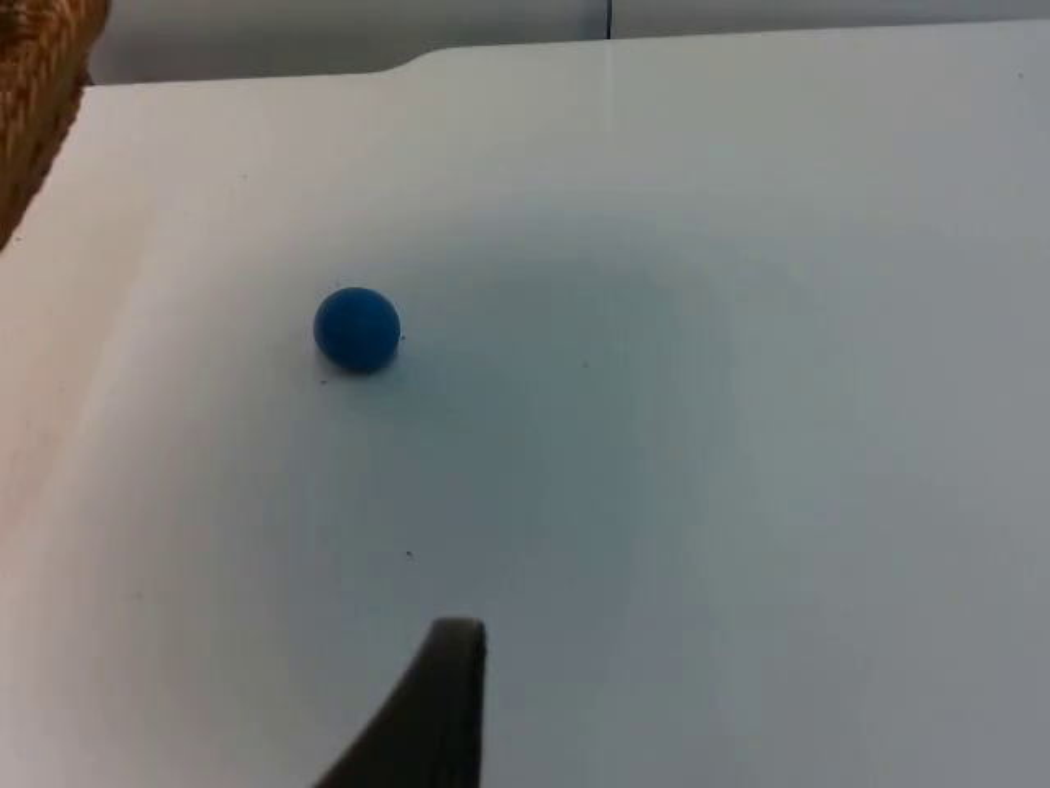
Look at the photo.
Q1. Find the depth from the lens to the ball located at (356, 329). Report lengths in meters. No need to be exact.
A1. 0.49 m.

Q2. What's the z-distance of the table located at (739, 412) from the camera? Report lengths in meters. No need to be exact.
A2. 0.49 m.

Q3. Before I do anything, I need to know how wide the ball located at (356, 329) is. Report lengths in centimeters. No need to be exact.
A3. 4 cm.

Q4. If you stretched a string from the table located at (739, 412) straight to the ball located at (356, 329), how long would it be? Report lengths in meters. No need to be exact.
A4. 0.19 m.

